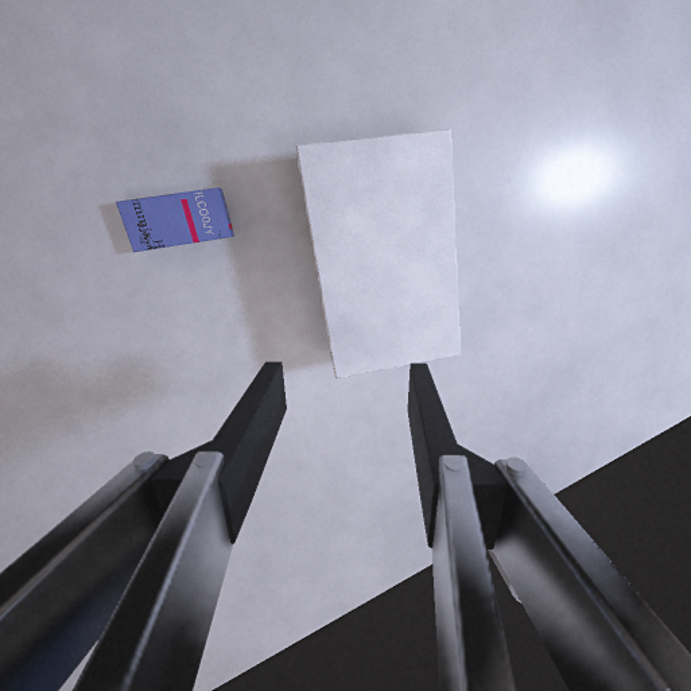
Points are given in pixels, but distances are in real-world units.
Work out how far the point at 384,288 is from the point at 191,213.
0.119m.
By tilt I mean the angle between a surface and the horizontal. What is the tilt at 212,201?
1°.
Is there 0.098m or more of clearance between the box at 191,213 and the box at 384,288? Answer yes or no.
No.
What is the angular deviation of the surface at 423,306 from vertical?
90°.
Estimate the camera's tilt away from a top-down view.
21°.
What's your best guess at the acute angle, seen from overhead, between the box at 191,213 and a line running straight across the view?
10°.
